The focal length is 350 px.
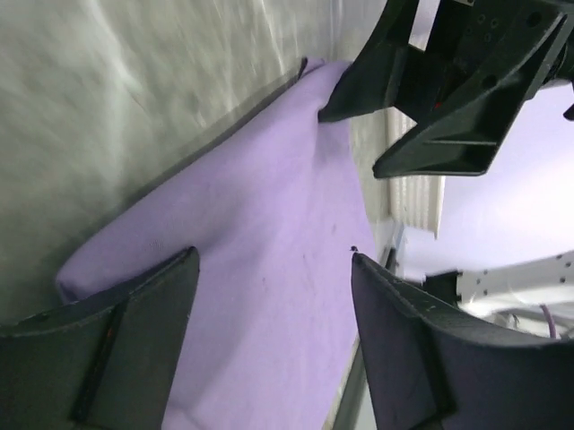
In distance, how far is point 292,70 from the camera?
239mm

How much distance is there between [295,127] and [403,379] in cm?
17.0

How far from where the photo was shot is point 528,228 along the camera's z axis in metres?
0.79

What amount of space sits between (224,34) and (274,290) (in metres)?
0.14

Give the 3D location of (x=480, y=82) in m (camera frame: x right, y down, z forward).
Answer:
(0.110, -0.076, 0.196)

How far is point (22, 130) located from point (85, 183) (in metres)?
0.02

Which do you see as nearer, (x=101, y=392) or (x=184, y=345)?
(x=101, y=392)

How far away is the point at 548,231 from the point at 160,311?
907 mm

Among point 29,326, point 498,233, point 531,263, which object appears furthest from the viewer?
point 498,233

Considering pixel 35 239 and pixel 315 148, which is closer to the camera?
pixel 35 239

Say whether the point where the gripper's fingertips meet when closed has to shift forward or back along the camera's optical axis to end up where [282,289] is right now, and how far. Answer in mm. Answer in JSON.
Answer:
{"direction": "forward", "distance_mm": 76}

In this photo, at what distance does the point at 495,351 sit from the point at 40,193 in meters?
0.12

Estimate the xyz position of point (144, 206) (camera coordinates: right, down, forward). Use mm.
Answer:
(-52, -4, 130)

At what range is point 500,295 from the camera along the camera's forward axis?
51.0cm

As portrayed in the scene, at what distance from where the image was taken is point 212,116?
167mm

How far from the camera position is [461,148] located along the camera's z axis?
232mm

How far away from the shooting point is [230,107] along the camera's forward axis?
179 millimetres

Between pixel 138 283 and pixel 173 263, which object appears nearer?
pixel 138 283

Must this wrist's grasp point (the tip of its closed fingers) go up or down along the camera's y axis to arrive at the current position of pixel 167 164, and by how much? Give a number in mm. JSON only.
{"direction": "up", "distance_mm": 39}

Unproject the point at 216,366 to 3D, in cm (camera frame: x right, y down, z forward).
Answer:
(-3.3, 7.2, 16.9)

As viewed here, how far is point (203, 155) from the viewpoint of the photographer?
0.16m

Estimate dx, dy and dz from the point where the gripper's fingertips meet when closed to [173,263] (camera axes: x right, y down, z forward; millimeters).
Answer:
(-34, -1, -24)

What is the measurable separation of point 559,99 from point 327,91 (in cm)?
60.6

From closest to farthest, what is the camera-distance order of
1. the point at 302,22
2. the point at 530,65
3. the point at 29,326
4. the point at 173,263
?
the point at 29,326, the point at 173,263, the point at 530,65, the point at 302,22

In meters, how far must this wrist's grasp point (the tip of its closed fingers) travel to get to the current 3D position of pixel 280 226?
0.07

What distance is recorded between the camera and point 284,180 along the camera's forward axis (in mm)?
217

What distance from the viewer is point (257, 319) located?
7.91 inches
